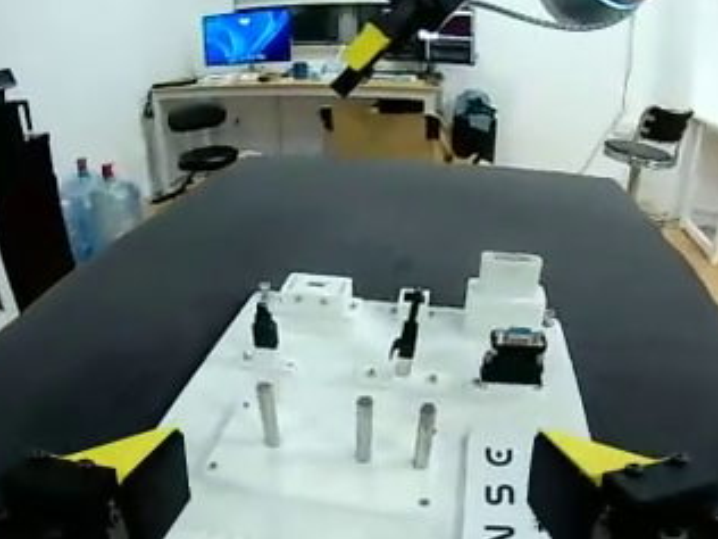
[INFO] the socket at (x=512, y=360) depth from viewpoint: 27.9 centimetres
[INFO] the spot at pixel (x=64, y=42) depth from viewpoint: 183.1 centimetres
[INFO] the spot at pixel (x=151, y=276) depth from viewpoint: 45.1 centimetres
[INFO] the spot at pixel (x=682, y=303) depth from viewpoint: 39.9 centimetres
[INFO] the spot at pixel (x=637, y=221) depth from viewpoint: 60.9 centimetres
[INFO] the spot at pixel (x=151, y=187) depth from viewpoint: 270.7 centimetres
